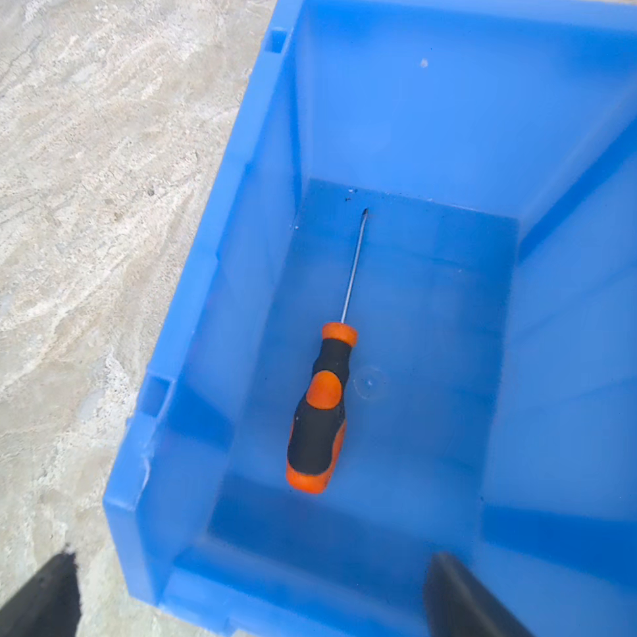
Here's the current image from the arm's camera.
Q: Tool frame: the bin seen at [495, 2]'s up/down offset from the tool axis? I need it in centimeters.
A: 11.5 cm up
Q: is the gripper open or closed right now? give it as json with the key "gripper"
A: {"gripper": "open"}
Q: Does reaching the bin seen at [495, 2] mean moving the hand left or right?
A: right
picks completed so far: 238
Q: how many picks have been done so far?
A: 238 picks
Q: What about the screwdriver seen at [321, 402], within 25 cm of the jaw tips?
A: yes
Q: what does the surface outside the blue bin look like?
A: beige, stone-like with streaks
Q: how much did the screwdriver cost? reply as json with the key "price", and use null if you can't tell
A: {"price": null}
